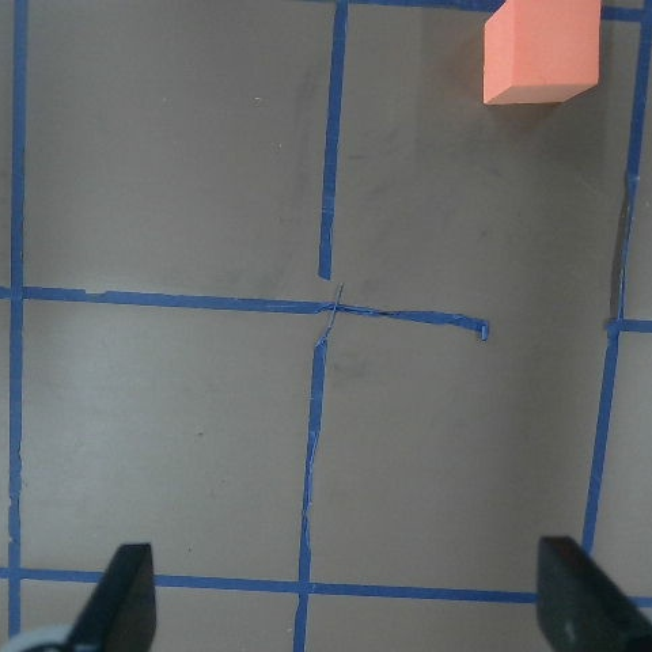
Lateral shift needed to align the end effector with the orange block? Answer in a sentence. In the left-right direction, the orange block is displaced from the claw by 15.4 centimetres right.
Up or down, going by the wrist camera, to point the end effector at the orange block? Answer in a sentence. In the camera picture, the jaws need to travel toward the orange block by going up.
Estimate how much forward motion is left before the fingertips draw level with the orange block. Answer in a sentence. Along the tool axis, the orange block sits beyond the tool tip by 29.2 centimetres.
